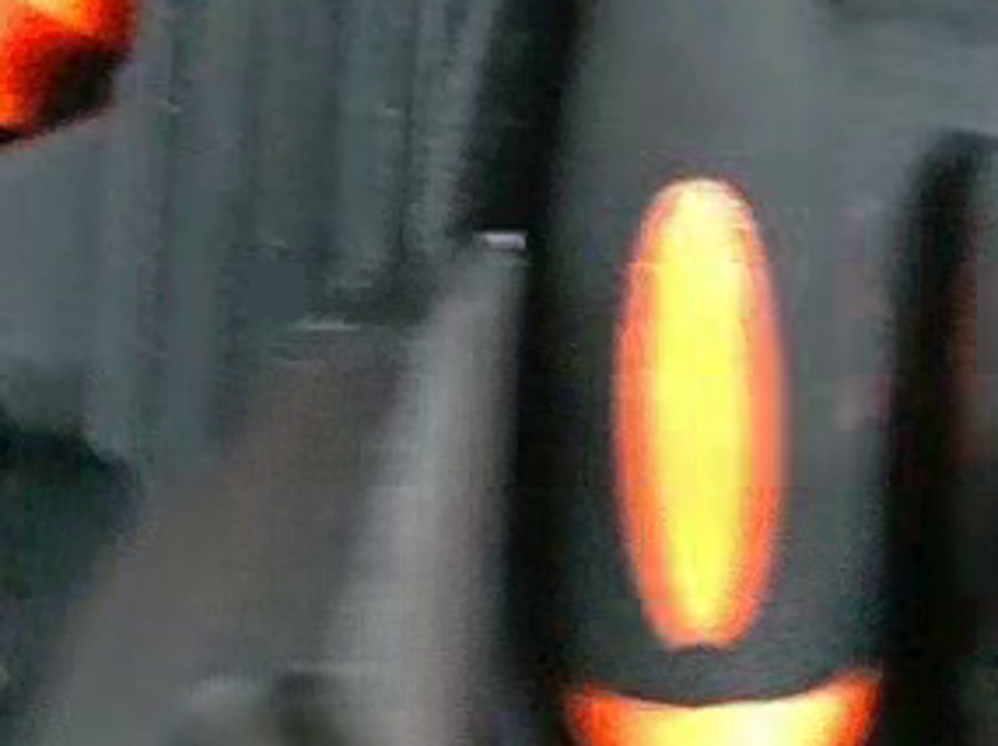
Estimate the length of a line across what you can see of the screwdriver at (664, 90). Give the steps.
Physical size ≈ 1.8 cm
Edge pixels: (569, 96), (828, 80)
Size in pixels = √((828 − 569)² + (96 − 80)²) = 259 px
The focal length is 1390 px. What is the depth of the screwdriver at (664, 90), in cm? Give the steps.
Depth = focal length × physical size / size in pixels = 1390 × 1.8 / 259 = 9.7 cm
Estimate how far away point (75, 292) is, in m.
0.098
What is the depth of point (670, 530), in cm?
9.1
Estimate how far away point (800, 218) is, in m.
0.094
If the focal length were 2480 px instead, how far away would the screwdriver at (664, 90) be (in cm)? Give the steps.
Depth = focal length × physical size / size in pixels = 2480 × 1.8 / 259 = 17.2 cm
